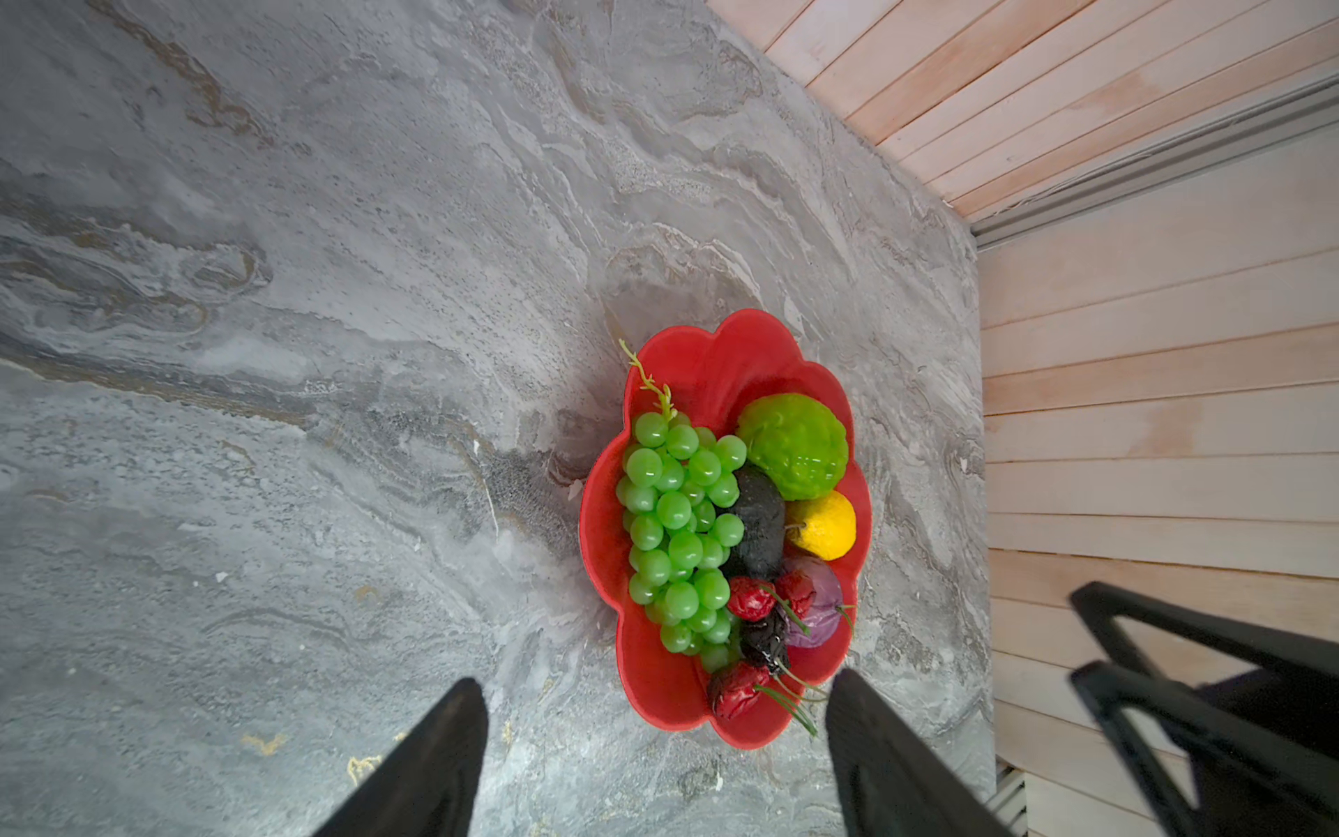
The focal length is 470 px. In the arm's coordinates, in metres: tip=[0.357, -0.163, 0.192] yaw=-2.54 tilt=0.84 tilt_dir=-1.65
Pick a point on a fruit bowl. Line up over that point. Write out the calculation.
Fruit bowl: pixel (727, 367)
Spot straight below the gripper: (447, 586)
Offset right in the picture ≈ 0.166 m
Offset up in the picture ≈ 0.126 m
Picture right, in the arm's axes = (cos(yaw), sin(yaw)) = (cos(-2.54), sin(-2.54)) = (-0.824, -0.566)
Picture up, in the arm's axes = (-sin(yaw), cos(yaw)) = (0.566, -0.824)
Move = offset right × picture right + offset up × picture up = 0.166 × (-0.824, -0.566) + 0.126 × (0.566, -0.824) = (-0.065, -0.198) m
New position = tip + move = (0.357, -0.163) + (-0.065, -0.198) = (0.292, -0.361) m
Length of the move = √((-0.065)² + (-0.198)²) = 0.208 m
Lined up before the move (within 0.02 m)? 0.208 ≥ 0.02, so no
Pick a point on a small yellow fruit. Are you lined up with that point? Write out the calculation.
Small yellow fruit: pixel (820, 521)
Spot straight below the gripper: (447, 586)
Offset right in the picture ≈ 0.229 m
Offset up in the picture ≈ 0.027 m
Picture right, in the arm's axes = (cos(yaw), sin(yaw)) = (cos(-2.54), sin(-2.54)) = (-0.824, -0.566)
Picture up, in the arm's axes = (-sin(yaw), cos(yaw)) = (0.566, -0.824)
Move = offset right × picture right + offset up × picture up = 0.229 × (-0.824, -0.566) + 0.027 × (0.566, -0.824) = (-0.173, -0.152) m
New position = tip + move = (0.357, -0.163) + (-0.173, -0.152) = (0.184, -0.315) m
Length of the move = √((-0.173)² + (-0.152)²) = 0.230 m
Lined up (within 0.02 m)? 0.230 ≥ 0.02, so no
